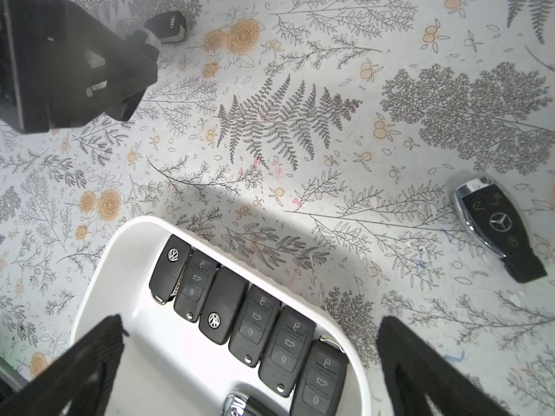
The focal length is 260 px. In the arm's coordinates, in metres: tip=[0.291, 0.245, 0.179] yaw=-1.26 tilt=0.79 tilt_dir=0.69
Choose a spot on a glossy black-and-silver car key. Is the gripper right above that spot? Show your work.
Glossy black-and-silver car key: at (487, 214)
Going straight down, the gripper lands at: (313, 286)
Error right in the image ≈ 0.134 m
Error up in the image ≈ 0.054 m
Image right, in the arm's axes = (cos(yaw), sin(yaw)) = (cos(-1.26), sin(-1.26)) = (0.306, -0.952)
Image up, in the arm's axes = (-sin(yaw), cos(yaw)) = (0.952, 0.306)
Move = error right × image right + error up × image up = 0.134 × (0.306, -0.952) + 0.054 × (0.952, 0.306) = (0.092, -0.111) m
New position = tip + move = (0.291, 0.245) + (0.092, -0.111) = (0.383, 0.134) m
Distance to move = √(0.092² + (-0.111)²) = 0.144 m
Lined up (within 0.02 m)? 0.144 ≥ 0.02, so no
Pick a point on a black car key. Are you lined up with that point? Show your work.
Black car key: at (289, 344)
Going straight down, the gripper lands at: (313, 286)
Error right in the image ≈ -0.020 m
Error up in the image ≈ -0.043 m
Image right, in the arm's axes = (cos(yaw), sin(yaw)) = (cos(-1.26), sin(-1.26)) = (0.306, -0.952)
Image up, in the arm's axes = (-sin(yaw), cos(yaw)) = (0.952, 0.306)
Move = error right × image right + error up × image up = -0.020 × (0.306, -0.952) + (-0.043) × (0.952, 0.306) = (-0.047, 0.006) m
New position = tip + move = (0.291, 0.245) + (-0.047, 0.006) = (0.244, 0.251) m
Distance to move = √((-0.047)² + 0.006²) = 0.047 m
Lined up (within 0.02 m)? 0.047 ≥ 0.02, so no
